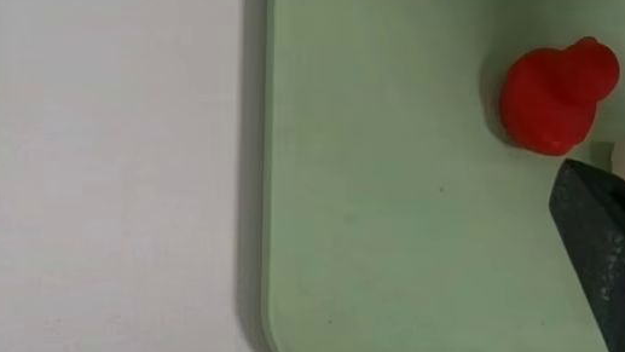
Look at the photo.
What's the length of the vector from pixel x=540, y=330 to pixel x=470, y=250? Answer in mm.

51mm

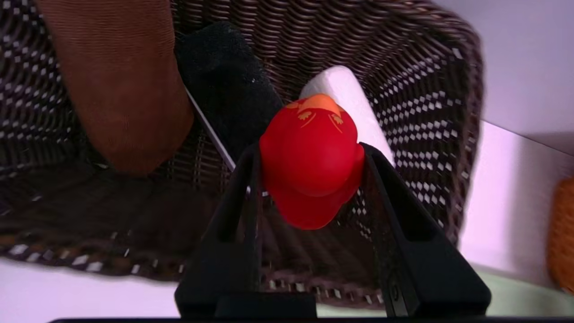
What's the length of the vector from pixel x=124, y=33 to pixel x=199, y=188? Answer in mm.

125mm

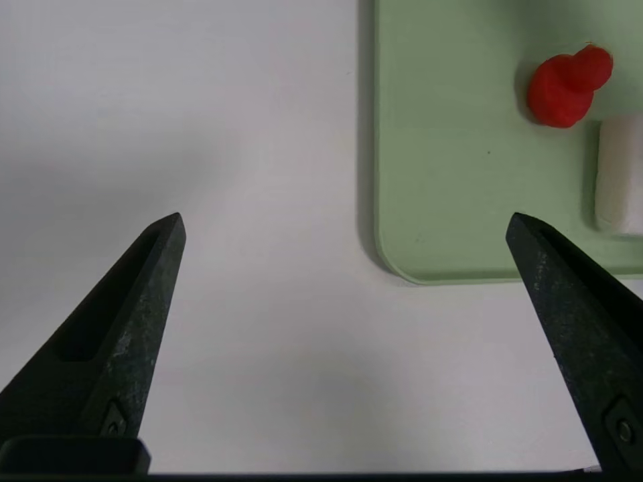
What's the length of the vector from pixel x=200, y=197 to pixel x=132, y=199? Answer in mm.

36mm

